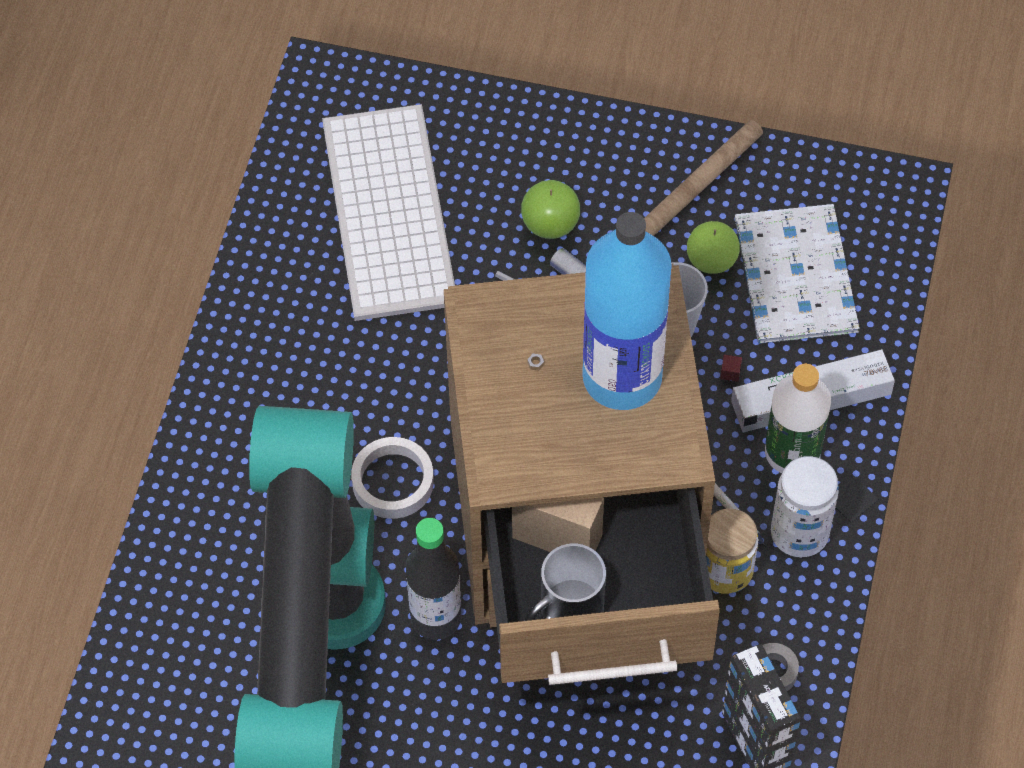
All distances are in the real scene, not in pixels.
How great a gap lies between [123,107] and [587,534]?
73.87 inches

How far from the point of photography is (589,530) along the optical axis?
3057 millimetres

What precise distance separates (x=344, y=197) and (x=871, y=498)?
2.521ft

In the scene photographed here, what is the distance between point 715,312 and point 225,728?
0.802m

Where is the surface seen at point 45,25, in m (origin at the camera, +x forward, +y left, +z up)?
(4.761, 0.793, 0.609)

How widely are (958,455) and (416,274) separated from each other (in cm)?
120.5

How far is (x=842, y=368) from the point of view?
3.402 meters

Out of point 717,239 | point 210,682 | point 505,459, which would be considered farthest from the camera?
point 717,239

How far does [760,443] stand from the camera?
339.5cm

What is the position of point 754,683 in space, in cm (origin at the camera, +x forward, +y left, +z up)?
(306.2, -26.5, -32.7)

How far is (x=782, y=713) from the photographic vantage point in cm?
304.5

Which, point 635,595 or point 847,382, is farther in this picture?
point 847,382

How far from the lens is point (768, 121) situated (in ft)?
15.277

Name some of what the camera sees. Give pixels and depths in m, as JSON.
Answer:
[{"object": "jar", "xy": [804, 506], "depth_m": 3.204}]

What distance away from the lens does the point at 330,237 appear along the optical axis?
354.1 centimetres

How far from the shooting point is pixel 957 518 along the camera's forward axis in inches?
169.25

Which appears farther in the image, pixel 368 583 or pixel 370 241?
pixel 370 241

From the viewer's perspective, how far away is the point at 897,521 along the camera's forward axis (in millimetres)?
4297
